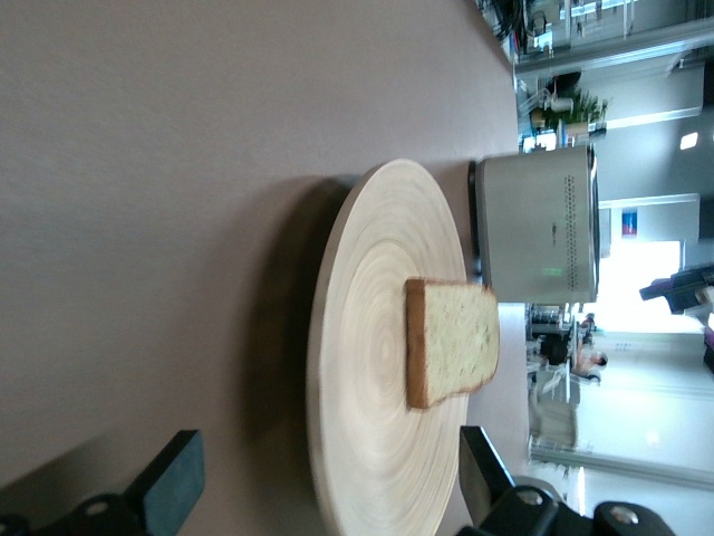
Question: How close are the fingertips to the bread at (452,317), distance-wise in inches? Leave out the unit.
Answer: 10.1

